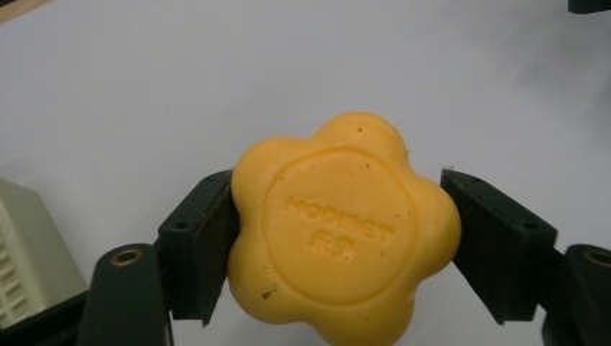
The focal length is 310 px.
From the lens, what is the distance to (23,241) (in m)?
0.154

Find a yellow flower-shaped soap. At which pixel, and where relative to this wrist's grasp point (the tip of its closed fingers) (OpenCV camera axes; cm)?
(343, 232), offset (-0.1, 0.6, -4.2)

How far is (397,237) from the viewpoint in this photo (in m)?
0.071

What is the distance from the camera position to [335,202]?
2.85 inches

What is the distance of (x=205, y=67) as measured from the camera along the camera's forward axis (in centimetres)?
25.0

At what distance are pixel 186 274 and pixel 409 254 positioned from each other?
0.161 ft

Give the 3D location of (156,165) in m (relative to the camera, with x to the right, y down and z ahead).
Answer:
(-0.100, -0.006, 0.209)

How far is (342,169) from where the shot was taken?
73 mm

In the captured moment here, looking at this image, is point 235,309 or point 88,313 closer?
point 88,313

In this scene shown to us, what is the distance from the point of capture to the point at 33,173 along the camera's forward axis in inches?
8.25

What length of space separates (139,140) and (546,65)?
309 millimetres

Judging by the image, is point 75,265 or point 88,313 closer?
point 88,313

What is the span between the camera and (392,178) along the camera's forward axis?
0.073 m

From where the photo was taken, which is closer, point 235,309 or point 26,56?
point 235,309

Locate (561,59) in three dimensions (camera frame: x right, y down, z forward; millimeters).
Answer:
(198, -88, 241)

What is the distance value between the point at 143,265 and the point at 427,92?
22.1cm

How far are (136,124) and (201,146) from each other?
5.5 centimetres

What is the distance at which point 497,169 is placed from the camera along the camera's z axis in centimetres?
19.9
